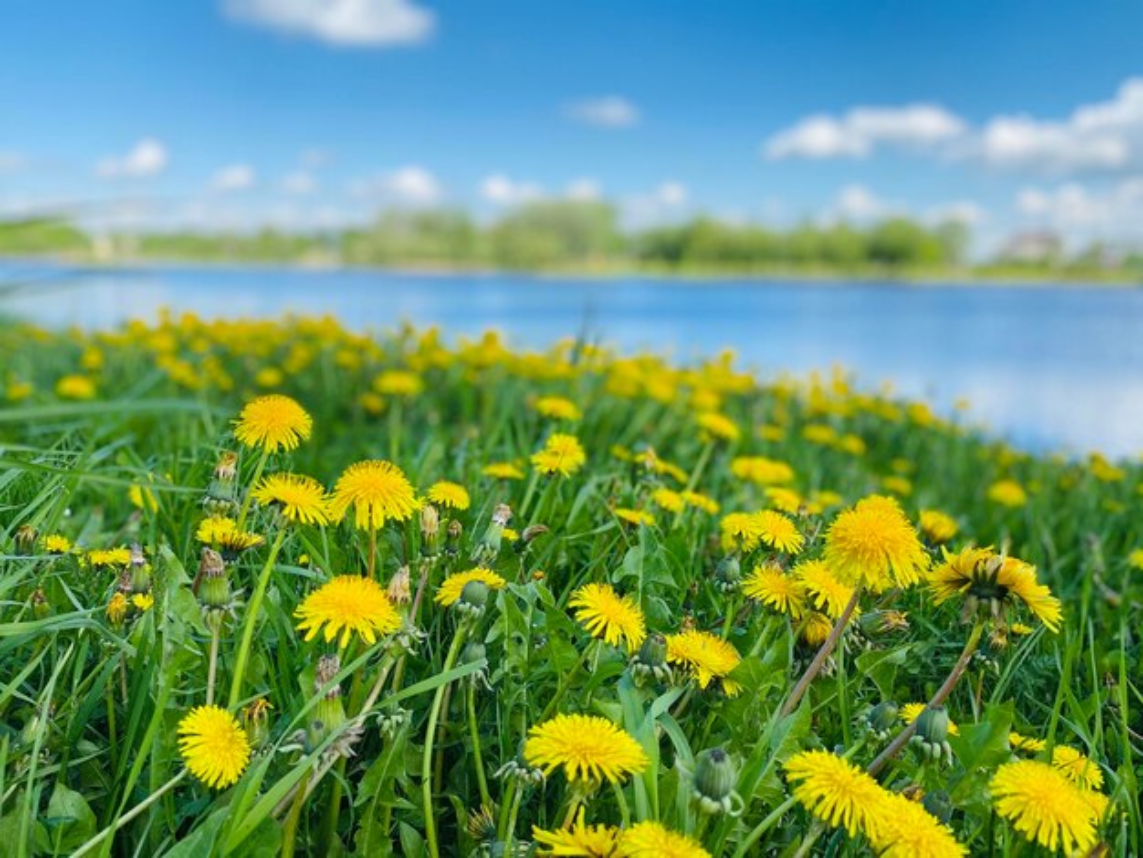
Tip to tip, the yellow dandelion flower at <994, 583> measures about 4.9 cm.
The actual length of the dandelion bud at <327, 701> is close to 3.3 cm.
